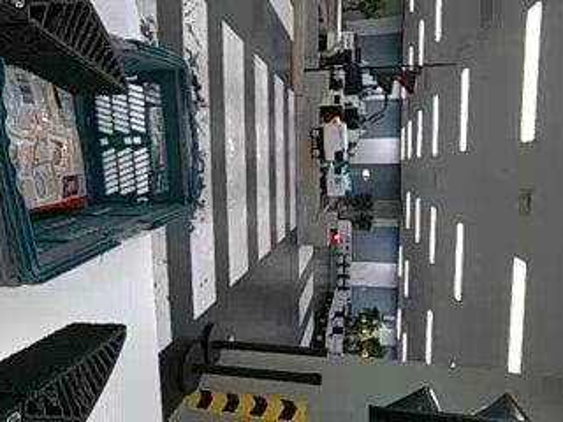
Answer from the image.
The surface at 463,71 lies at a distance from the surface at 30,196 of about 673.2 centimetres.
The depth of the surface at 141,334 is 67.4 centimetres.
From the look of it, the surface at 30,196 is 39.3 centimetres from the camera.
Seen from the camera, the surface at 252,371 lies at a depth of 245.1 centimetres.
The surface at 29,116 lies at a distance from the surface at 159,241 of about 185.8 centimetres.
